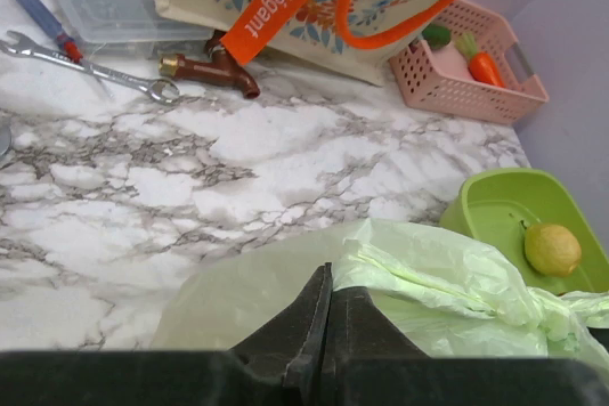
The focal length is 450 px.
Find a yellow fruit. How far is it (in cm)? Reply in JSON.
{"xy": [552, 246], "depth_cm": 63.2}
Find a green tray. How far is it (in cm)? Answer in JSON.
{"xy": [506, 200], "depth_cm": 69.2}
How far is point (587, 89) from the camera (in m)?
0.77
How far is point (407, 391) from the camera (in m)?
0.03
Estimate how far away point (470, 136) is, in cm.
75.6
